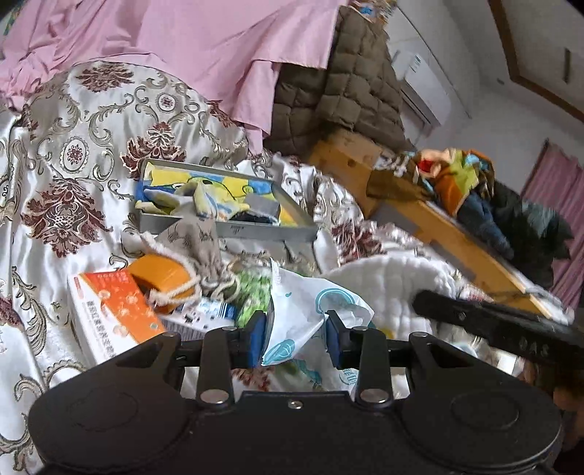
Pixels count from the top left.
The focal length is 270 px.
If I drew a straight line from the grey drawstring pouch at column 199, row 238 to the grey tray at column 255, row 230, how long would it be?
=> 15.7 cm.
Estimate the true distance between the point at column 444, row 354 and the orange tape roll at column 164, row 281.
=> 25.0 cm.
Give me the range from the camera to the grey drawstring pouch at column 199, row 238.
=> 33.7 cm.
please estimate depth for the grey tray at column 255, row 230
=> 48.3 cm.
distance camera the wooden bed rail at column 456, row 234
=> 55.9 cm.
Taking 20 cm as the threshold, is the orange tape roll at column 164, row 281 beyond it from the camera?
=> Yes.
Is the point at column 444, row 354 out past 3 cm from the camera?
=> Yes.
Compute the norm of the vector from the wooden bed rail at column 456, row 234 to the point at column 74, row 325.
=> 70.2 cm.
